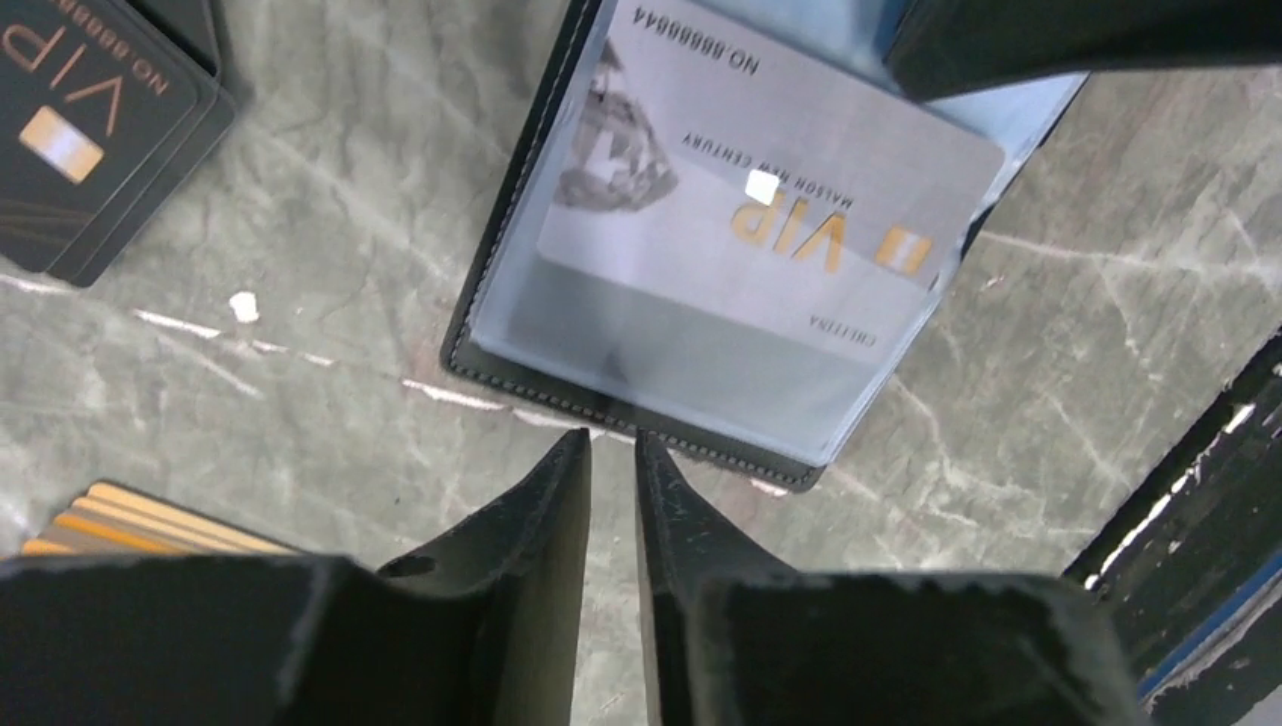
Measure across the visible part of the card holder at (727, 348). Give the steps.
Physical span: about 10.0 cm
Edge pixels: (522, 137), (944, 290)
Apparent span = sqrt((944 - 522)^2 + (290 - 137)^2) = 449 px
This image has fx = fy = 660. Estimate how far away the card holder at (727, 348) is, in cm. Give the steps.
Distance = focal length * physical span / apparent span = 660 * 10.0 / 449 = 14.7 cm
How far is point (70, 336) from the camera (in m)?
0.143
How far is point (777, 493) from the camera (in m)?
0.186
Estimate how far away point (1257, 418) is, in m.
0.193
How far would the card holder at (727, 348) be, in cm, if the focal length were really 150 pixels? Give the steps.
Distance = focal length * physical span / apparent span = 150 * 10.0 / 449 = 3.3 cm
